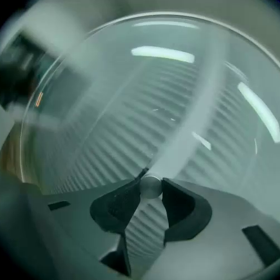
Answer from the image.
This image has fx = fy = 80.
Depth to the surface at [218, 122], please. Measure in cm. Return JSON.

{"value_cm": 12.4}

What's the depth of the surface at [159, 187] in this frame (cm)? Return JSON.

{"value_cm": 10.1}

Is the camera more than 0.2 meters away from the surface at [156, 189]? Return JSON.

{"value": false}

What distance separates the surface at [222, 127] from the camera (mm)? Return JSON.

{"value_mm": 120}

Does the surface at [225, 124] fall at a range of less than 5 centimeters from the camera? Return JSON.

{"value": false}

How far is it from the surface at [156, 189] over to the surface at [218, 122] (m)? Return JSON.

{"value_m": 0.172}

